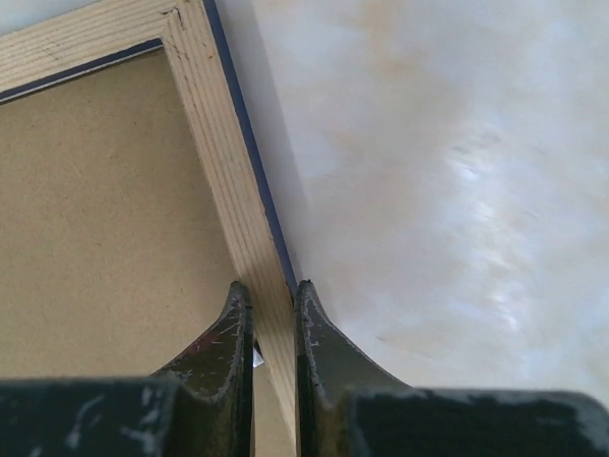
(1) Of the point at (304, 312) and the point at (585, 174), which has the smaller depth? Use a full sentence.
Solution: Looking at the point at (304, 312) and the point at (585, 174), the camera sits closer to the point at (304, 312).
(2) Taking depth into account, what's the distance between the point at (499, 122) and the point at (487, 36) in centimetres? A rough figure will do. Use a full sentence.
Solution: In the real scene, the point at (499, 122) and the point at (487, 36) are separated by 3 cm, point to point.
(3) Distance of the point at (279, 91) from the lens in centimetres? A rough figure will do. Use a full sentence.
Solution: Along the camera's viewing axis, the point at (279, 91) is 14 cm out.
